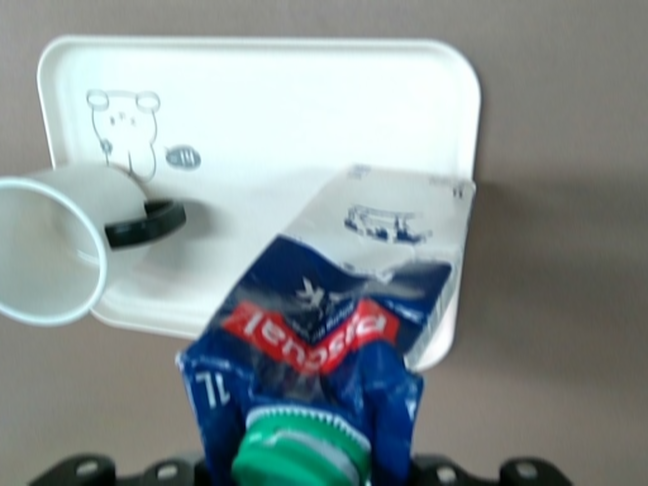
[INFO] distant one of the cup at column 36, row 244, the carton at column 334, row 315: the cup
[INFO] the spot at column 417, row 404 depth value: 9.9cm
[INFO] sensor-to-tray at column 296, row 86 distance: 31.7cm
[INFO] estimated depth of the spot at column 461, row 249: 18.2cm
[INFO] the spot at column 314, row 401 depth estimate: 10.3cm
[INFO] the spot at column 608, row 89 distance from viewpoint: 27.3cm
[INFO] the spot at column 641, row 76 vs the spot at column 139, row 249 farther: the spot at column 139, row 249
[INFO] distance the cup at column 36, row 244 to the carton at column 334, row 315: 31.0cm
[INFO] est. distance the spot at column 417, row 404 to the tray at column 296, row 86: 25.8cm
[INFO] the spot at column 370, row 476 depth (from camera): 10.3cm
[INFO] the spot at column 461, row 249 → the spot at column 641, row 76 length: 18.0cm
